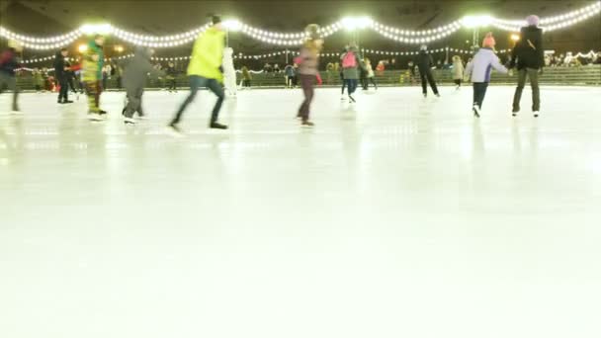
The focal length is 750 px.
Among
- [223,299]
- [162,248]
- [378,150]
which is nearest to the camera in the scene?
[223,299]

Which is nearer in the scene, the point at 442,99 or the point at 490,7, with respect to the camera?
the point at 442,99

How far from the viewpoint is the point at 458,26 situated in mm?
31266

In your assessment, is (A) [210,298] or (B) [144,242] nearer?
(A) [210,298]

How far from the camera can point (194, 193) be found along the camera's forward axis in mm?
4473

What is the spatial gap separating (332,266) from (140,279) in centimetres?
69

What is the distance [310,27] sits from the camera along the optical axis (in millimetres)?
9945

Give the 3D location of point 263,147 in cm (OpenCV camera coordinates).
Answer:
(-36, -20, 719)

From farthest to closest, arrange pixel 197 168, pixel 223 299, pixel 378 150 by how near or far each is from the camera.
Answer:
pixel 378 150, pixel 197 168, pixel 223 299

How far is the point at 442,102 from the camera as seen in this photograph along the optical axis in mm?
16922

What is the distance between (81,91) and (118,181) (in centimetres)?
2427

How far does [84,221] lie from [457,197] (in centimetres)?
203

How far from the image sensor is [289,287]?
8.09ft

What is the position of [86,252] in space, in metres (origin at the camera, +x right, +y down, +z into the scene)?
(-0.85, 0.33, 2.99)

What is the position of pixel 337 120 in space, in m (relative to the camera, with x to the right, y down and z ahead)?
(0.55, -0.73, 11.17)

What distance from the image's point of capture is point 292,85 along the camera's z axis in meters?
35.2

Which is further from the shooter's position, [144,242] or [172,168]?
[172,168]

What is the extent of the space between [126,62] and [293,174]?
6399 millimetres

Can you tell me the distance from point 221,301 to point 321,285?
0.36 meters

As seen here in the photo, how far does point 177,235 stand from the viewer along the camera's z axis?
10.8 feet

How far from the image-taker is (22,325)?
211 centimetres

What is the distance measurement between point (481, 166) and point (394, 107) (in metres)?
9.46

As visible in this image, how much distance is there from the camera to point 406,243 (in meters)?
3.10
